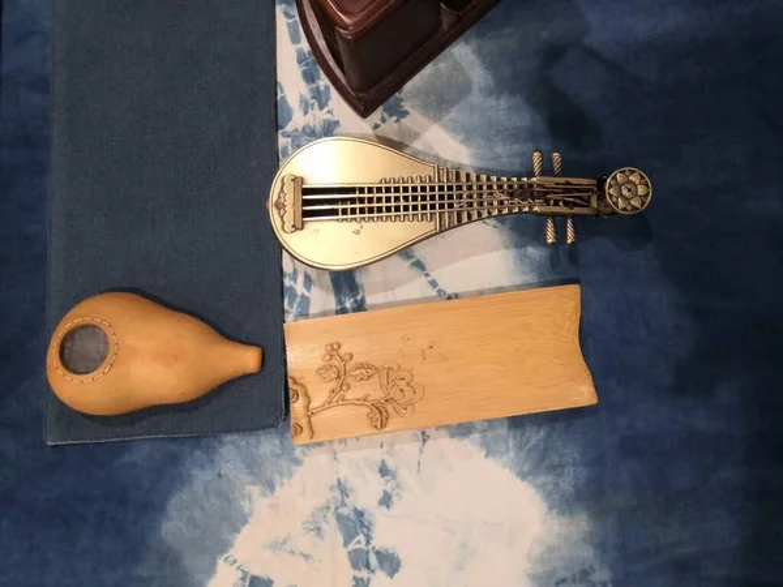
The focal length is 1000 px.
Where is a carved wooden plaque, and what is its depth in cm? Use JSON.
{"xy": [436, 364], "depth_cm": 53.5}
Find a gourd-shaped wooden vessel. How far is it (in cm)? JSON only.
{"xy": [137, 355], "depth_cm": 49.9}
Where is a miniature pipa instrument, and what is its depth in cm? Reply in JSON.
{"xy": [422, 200], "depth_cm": 53.6}
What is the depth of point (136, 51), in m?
0.572
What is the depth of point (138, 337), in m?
0.502
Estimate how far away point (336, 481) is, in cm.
54.8
